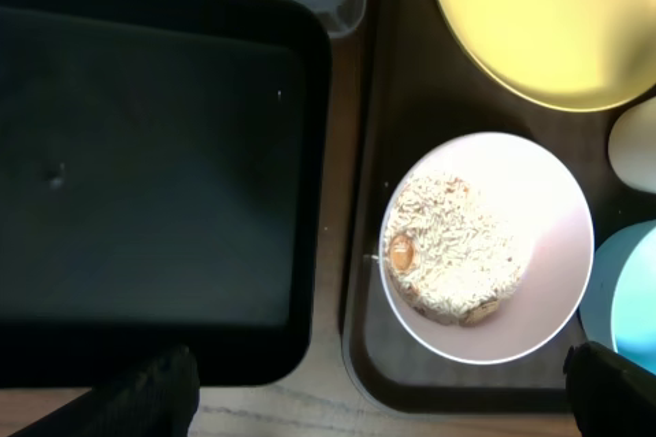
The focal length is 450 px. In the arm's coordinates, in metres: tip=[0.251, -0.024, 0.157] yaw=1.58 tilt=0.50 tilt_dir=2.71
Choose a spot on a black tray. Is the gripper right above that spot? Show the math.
Black tray: at (134, 86)
Where the gripper would land: (315, 270)
Gap right in the picture ≈ -0.094 m
Gap up in the picture ≈ 0.097 m
Picture right, in the arm's axes = (cos(yaw), sin(yaw)) = (cos(1.58), sin(1.58)) = (-0.009, 1.000)
Picture up, in the arm's axes = (-sin(yaw), cos(yaw)) = (-1.000, -0.009)
Move = gap right · picture right + gap up · picture up = -0.094 · (-0.009, 1.000) + 0.097 · (-1.000, -0.009) = (-0.096, -0.095) m
Goal = tip + move = (0.251, -0.024) + (-0.096, -0.095) = (0.155, -0.119) m
Length of the move = √((-0.096)² + (-0.095)²) = 0.135 m
Lined up (within 0.02 m)? 0.135 ≥ 0.02, so no
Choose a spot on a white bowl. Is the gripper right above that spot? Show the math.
White bowl: at (523, 181)
Where the gripper would land: (315, 270)
Gap right in the picture ≈ 0.119 m
Gap up in the picture ≈ 0.050 m
Picture right, in the arm's axes = (cos(yaw), sin(yaw)) = (cos(1.58), sin(1.58)) = (-0.009, 1.000)
Picture up, in the arm's axes = (-sin(yaw), cos(yaw)) = (-1.000, -0.009)
Move = gap right · picture right + gap up · picture up = 0.119 · (-0.009, 1.000) + 0.050 · (-1.000, -0.009) = (-0.051, 0.119) m
Goal = tip + move = (0.251, -0.024) + (-0.051, 0.119) = (0.200, 0.095) m
Length of the move = √((-0.051)² + 0.119²) = 0.129 m
Lined up (within 0.02 m)? 0.129 ≥ 0.02, so no
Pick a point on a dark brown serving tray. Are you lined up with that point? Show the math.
Dark brown serving tray: at (438, 100)
Where the gripper would land: (315, 270)
Gap right in the picture ≈ 0.074 m
Gap up in the picture ≈ 0.098 m
Picture right, in the arm's axes = (cos(yaw), sin(yaw)) = (cos(1.58), sin(1.58)) = (-0.009, 1.000)
Picture up, in the arm's axes = (-sin(yaw), cos(yaw)) = (-1.000, -0.009)
Move = gap right · picture right + gap up · picture up = 0.074 · (-0.009, 1.000) + 0.098 · (-1.000, -0.009) = (-0.099, 0.073) m
Goal = tip + move = (0.251, -0.024) + (-0.099, 0.073) = (0.152, 0.049) m
Length of the move = √((-0.099)² + 0.073²) = 0.123 m
Lined up (within 0.02 m)? 0.123 ≥ 0.02, so no
